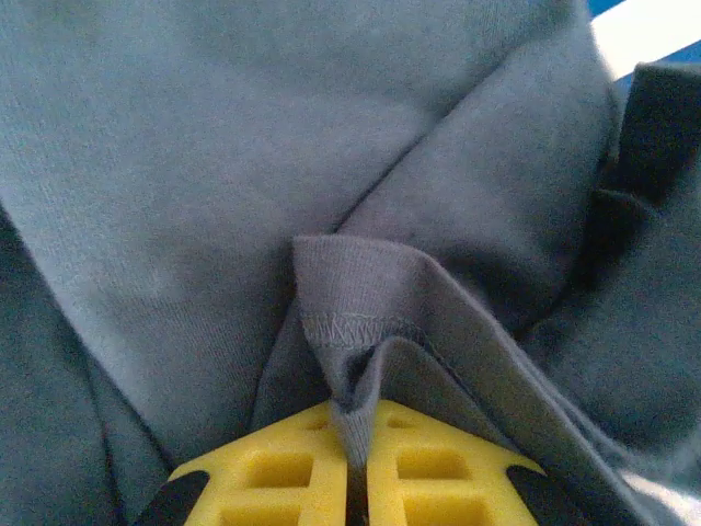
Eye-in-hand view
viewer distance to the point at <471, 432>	8 centimetres
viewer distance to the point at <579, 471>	7 centimetres
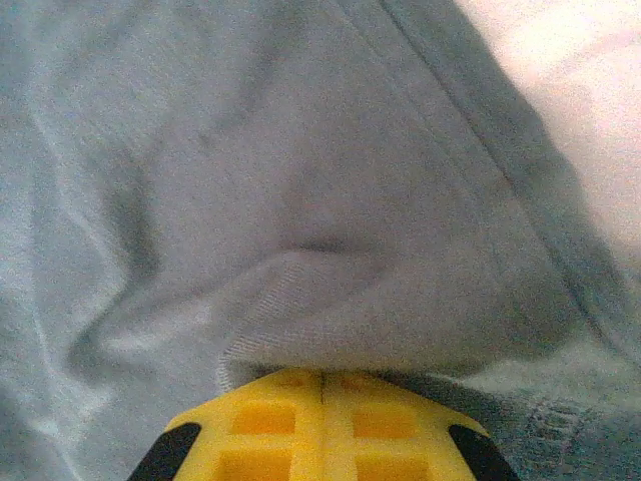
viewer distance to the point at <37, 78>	11 centimetres
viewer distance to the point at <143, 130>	10 centimetres
